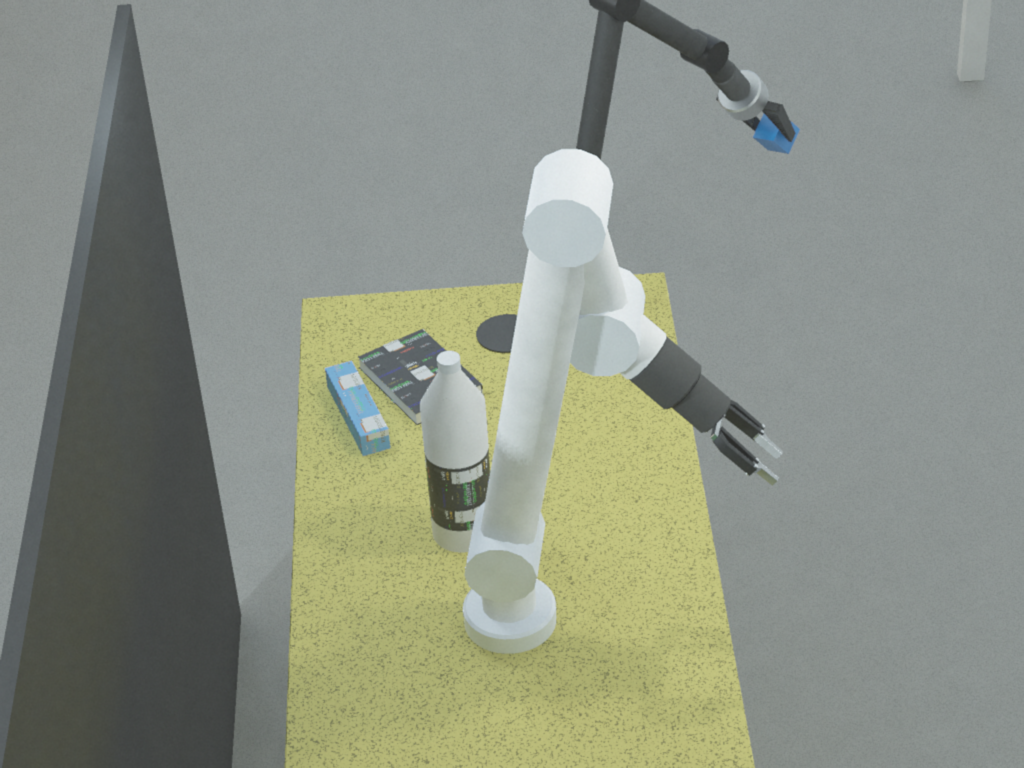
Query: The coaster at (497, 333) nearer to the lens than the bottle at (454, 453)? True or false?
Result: False
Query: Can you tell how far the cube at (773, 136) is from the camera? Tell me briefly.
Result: Estimated at 3.57m.
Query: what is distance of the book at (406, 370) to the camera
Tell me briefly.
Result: Maybe 3.34m.
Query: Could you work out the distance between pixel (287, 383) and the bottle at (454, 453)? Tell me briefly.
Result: About 1.62m.
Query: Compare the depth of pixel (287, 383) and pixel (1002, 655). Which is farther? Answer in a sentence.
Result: Pixel (287, 383) sits farther back.
